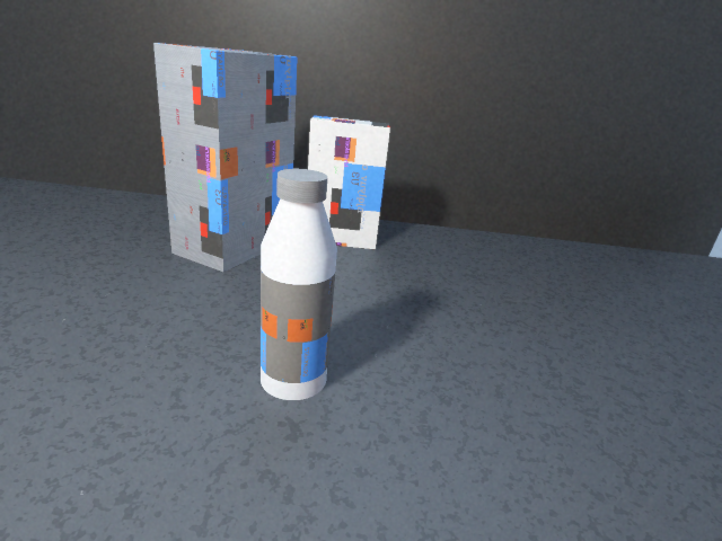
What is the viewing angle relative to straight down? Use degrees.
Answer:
65 deg
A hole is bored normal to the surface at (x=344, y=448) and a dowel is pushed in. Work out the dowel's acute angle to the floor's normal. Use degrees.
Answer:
0 deg
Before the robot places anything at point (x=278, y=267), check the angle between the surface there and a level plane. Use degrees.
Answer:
90 deg
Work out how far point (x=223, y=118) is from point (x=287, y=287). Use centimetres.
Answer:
22.0 centimetres
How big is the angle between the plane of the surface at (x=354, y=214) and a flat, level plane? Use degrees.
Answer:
90 deg
